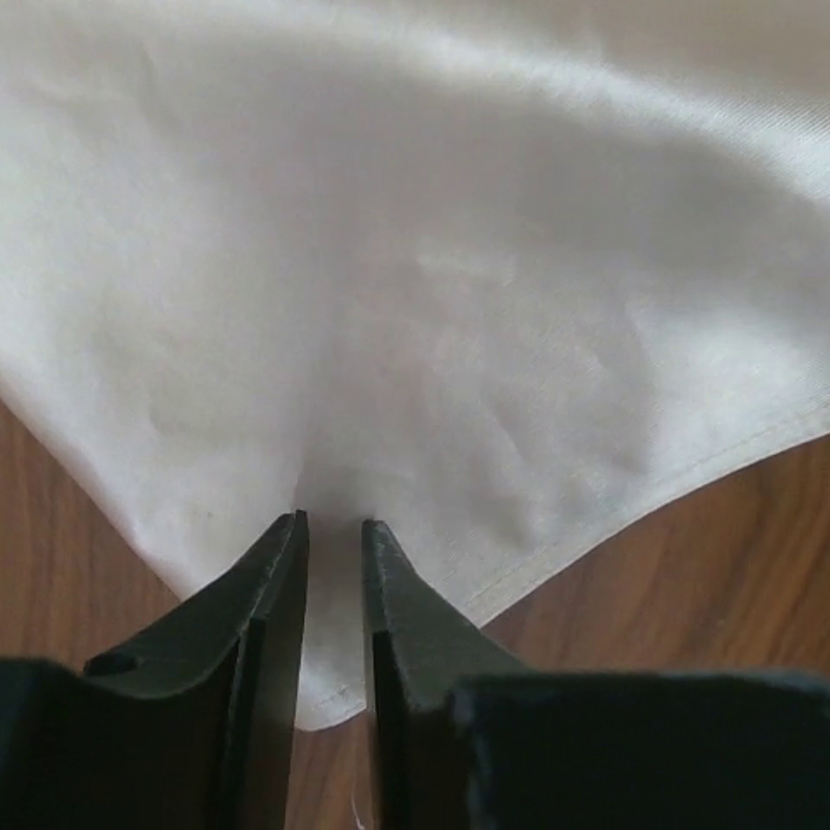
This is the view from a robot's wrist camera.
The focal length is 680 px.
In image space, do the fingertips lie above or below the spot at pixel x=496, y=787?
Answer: above
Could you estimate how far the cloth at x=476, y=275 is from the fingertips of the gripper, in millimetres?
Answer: 63 millimetres
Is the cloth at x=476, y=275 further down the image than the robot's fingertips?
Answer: no
